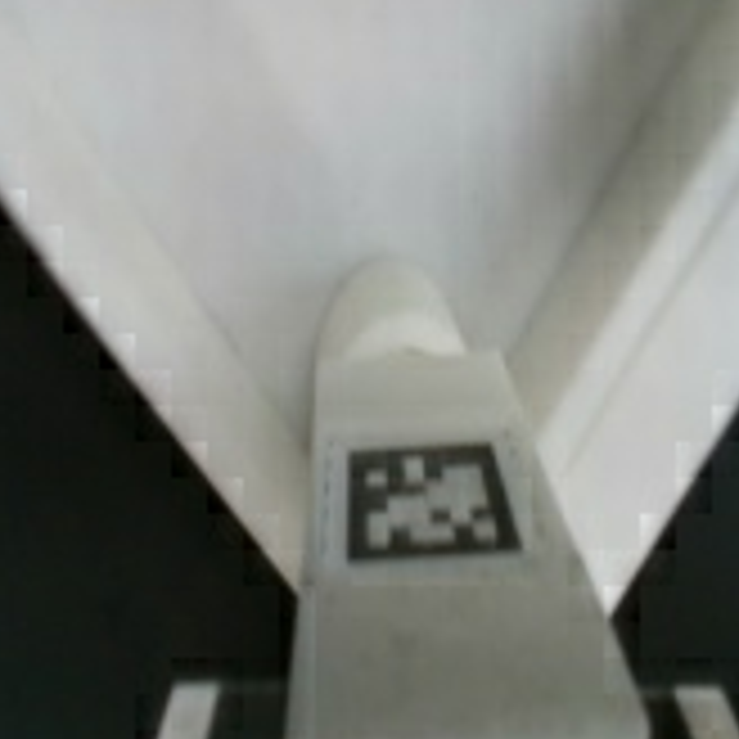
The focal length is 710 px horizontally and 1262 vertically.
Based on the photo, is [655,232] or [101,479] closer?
[655,232]

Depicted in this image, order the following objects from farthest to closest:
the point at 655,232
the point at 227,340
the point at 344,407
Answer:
the point at 227,340 → the point at 655,232 → the point at 344,407

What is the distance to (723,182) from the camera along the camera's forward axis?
0.446 ft

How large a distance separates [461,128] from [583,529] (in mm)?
55

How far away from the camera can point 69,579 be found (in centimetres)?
16.7

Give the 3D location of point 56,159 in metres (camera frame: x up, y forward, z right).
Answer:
(0.022, 0.136, -0.059)

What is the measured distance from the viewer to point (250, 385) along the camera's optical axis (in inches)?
6.28

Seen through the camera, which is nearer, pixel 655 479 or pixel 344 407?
pixel 344 407

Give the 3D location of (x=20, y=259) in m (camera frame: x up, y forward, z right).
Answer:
(0.013, 0.154, -0.074)

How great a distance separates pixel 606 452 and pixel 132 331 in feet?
0.305

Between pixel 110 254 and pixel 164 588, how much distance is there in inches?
2.12

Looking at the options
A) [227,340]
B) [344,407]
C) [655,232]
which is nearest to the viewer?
[344,407]

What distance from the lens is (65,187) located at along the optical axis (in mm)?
133

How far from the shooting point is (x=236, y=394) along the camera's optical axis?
0.150 meters

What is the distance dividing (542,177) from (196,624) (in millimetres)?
101

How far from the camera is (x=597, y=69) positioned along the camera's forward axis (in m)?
0.157

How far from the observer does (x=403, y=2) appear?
0.150 meters

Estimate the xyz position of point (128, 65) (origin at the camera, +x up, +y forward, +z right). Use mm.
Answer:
(35, 147, -49)

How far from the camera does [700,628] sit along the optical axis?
18.6 cm

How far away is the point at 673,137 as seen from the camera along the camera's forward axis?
0.146m

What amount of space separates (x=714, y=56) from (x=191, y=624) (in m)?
0.137

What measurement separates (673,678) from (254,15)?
0.142 m
